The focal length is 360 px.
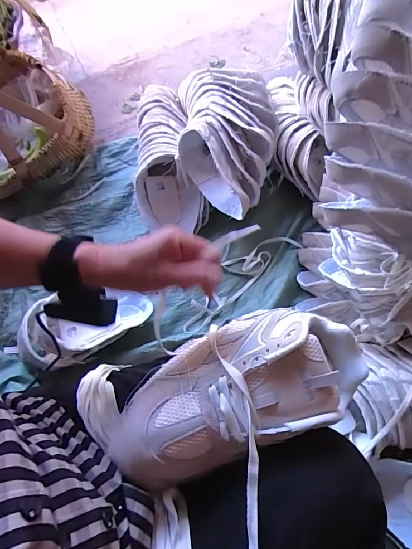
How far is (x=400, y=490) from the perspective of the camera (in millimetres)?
609

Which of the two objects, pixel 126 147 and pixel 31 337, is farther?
pixel 126 147

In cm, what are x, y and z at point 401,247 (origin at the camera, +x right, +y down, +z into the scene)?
(27.3, -3.7, 48.8)

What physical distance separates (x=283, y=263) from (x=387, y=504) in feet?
1.719

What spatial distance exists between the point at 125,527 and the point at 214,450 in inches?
3.84

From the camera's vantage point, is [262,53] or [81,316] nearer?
[81,316]

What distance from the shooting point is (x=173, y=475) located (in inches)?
13.31

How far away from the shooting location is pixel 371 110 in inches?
18.04

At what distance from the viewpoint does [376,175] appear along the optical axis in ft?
1.477

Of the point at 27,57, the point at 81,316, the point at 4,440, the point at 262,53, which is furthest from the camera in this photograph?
the point at 262,53

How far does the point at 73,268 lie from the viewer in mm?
348

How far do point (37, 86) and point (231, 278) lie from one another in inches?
32.10

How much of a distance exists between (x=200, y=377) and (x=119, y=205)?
763 millimetres

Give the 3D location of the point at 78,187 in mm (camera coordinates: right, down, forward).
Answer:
(-362, -247, 1071)

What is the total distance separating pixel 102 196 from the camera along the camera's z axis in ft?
3.379

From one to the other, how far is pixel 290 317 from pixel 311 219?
621 mm

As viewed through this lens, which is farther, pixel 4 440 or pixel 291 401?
pixel 291 401

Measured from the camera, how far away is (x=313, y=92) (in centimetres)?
80.1

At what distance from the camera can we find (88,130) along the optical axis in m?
1.057

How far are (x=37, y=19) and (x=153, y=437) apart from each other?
1.359 m

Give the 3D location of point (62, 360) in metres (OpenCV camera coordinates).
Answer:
(-0.289, 0.176, 0.749)

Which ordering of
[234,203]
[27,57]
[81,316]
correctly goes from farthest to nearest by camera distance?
1. [27,57]
2. [234,203]
3. [81,316]

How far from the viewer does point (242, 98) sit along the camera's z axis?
88.7 cm
